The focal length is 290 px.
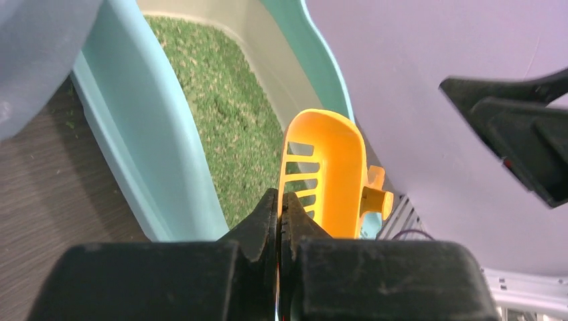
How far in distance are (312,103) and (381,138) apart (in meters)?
0.34

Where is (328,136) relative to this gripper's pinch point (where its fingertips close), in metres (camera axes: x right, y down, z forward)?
(0.029, -0.034, 0.025)

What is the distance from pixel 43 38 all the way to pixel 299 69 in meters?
0.37

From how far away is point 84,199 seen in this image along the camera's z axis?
28.7 centimetres

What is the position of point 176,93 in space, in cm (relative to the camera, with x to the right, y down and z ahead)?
(-8.1, -5.2, 21.7)

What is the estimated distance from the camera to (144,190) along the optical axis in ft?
0.78

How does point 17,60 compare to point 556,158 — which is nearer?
point 17,60

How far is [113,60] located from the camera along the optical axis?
0.748ft

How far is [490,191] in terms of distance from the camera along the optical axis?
0.65 meters

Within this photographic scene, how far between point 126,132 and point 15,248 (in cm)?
13.8

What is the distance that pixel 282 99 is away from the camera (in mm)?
510

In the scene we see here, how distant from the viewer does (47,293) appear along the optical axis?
0.03 meters

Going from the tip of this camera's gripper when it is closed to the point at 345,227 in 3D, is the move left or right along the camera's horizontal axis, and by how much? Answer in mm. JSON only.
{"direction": "right", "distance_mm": 44}

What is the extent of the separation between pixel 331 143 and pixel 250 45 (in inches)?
15.35

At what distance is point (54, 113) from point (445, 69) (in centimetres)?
67.7

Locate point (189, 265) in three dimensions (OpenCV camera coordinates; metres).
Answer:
(-0.011, 0.012, 0.033)

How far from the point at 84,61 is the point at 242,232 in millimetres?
242

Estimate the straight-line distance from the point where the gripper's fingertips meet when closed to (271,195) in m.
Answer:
0.01

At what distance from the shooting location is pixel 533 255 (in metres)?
0.64

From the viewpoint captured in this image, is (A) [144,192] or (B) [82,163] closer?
(A) [144,192]

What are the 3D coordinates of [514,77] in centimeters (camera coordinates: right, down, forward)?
(44.4, -16.3, 54.9)

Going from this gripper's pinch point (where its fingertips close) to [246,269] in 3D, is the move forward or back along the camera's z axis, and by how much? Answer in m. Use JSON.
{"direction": "back", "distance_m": 0.107}

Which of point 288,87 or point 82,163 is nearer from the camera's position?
point 82,163

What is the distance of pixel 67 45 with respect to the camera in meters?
0.15

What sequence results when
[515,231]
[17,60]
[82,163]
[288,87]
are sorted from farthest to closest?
[515,231]
[288,87]
[82,163]
[17,60]

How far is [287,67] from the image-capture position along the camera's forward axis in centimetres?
48.3

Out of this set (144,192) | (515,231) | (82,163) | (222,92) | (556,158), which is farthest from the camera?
(515,231)
